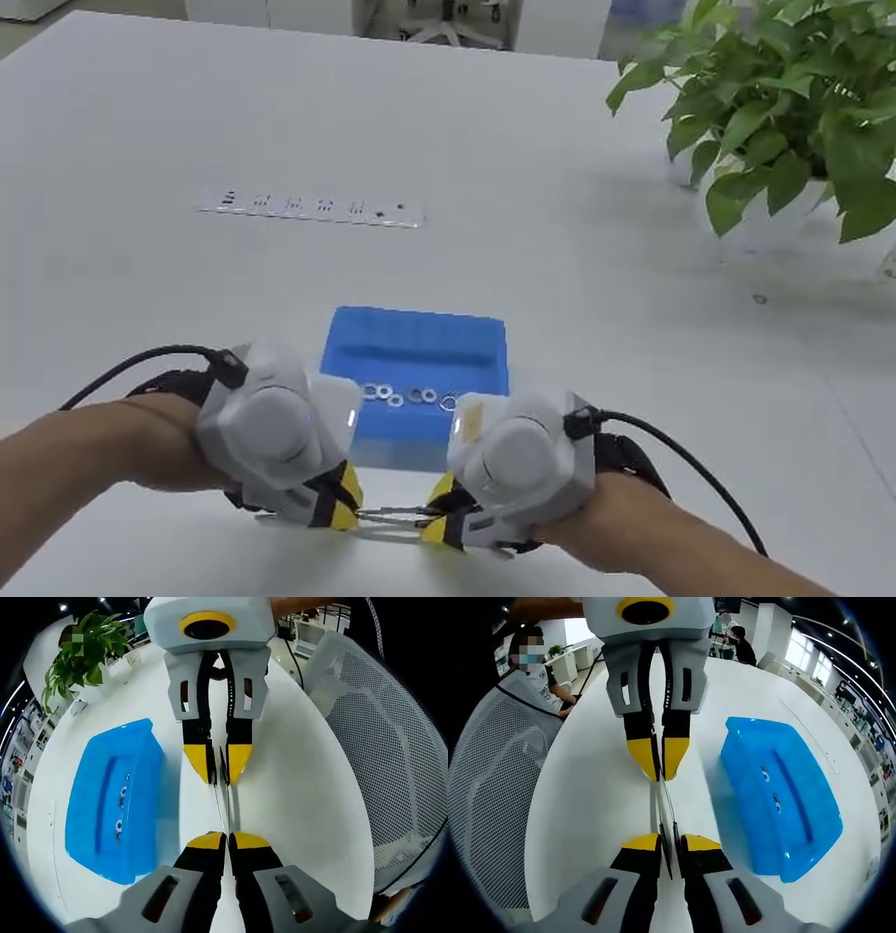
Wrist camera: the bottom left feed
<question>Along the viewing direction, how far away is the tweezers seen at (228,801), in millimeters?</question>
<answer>147 mm</answer>
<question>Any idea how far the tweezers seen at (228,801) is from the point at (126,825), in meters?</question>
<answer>0.099 m</answer>
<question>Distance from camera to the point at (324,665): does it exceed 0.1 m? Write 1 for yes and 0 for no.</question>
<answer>1</answer>
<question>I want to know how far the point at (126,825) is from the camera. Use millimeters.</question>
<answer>88 mm</answer>
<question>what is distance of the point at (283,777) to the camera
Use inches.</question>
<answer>6.1 in</answer>
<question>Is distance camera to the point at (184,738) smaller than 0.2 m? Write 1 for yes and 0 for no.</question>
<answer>1</answer>
